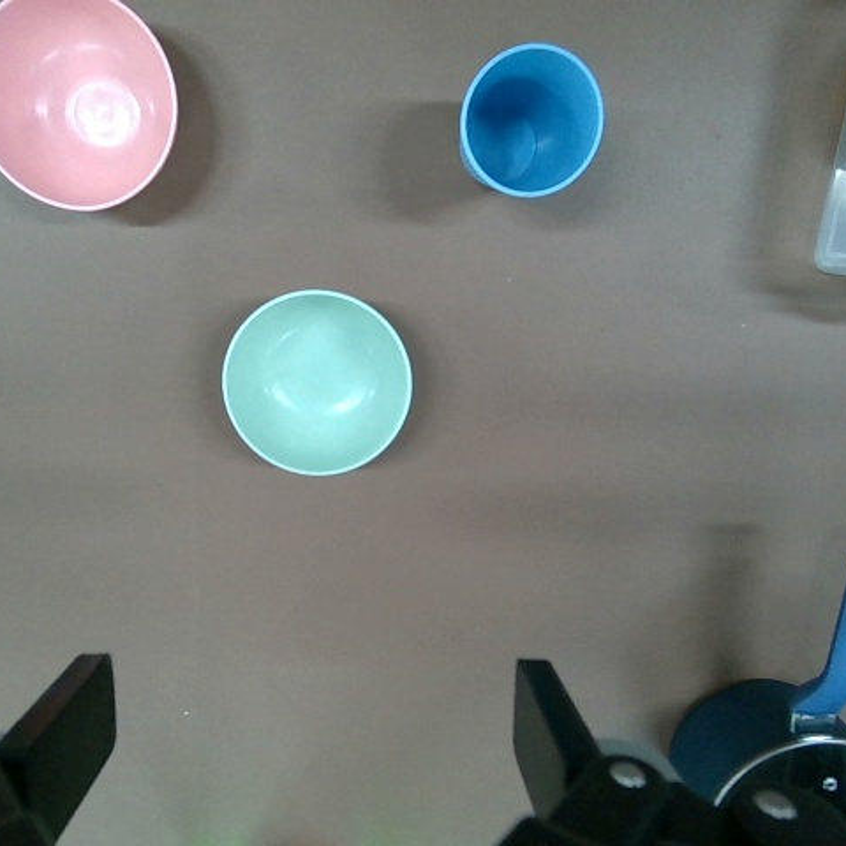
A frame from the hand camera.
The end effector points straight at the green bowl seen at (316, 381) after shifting 2.4 centimetres to the left and 5.1 centimetres up.
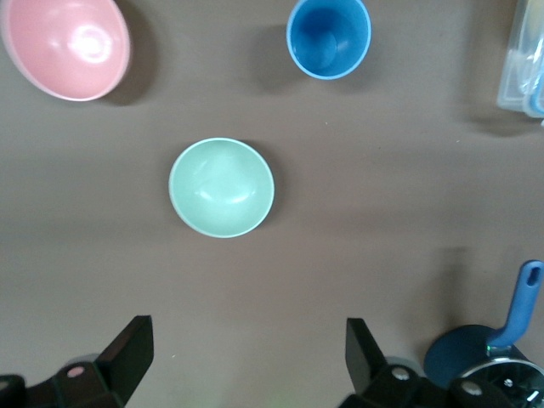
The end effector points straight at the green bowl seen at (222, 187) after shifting 6.0 centimetres to the left and 4.9 centimetres up.
